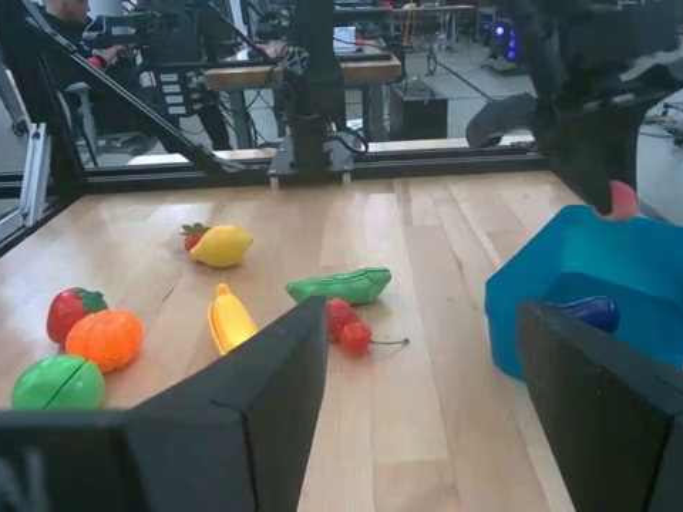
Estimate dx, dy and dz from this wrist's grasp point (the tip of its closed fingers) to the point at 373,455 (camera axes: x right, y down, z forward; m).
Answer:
(0.001, 0.105, 0.177)

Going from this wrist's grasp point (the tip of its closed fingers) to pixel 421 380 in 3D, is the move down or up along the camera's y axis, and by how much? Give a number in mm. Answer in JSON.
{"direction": "down", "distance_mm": 74}

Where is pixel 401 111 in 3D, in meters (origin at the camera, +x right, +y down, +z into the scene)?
(0.324, -0.767, 2.441)

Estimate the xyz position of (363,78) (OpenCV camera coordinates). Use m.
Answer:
(0.092, -0.716, 1.866)

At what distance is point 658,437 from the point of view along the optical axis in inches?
2.31

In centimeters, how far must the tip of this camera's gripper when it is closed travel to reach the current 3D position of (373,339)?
28.0

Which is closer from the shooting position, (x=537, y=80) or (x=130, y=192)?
(x=537, y=80)

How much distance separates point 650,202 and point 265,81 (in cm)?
219.6

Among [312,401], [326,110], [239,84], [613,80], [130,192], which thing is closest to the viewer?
[312,401]

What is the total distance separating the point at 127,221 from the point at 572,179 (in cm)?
54.7

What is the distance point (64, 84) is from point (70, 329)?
1.444ft

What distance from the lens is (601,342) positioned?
7.9 centimetres

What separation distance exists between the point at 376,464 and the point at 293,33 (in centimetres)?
53.4

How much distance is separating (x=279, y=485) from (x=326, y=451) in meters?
0.24

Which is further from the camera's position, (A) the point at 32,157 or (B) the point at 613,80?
(A) the point at 32,157

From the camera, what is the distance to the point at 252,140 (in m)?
2.08

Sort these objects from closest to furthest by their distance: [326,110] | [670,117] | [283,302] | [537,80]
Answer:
[537,80] < [283,302] < [326,110] < [670,117]

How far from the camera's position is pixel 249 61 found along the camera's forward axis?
6.597 feet

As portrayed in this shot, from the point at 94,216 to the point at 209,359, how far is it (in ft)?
1.28

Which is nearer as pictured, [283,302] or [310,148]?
[283,302]

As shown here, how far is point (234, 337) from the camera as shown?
0.35 metres

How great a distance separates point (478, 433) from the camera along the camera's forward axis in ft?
0.96

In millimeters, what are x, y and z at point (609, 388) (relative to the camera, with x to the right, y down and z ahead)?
(42, 21, 69)

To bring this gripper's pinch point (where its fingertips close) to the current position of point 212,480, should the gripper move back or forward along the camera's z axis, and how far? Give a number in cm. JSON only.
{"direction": "back", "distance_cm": 6.0}

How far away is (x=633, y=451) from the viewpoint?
6.3 centimetres

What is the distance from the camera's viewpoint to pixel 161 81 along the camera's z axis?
1992 millimetres

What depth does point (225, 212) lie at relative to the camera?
0.64m
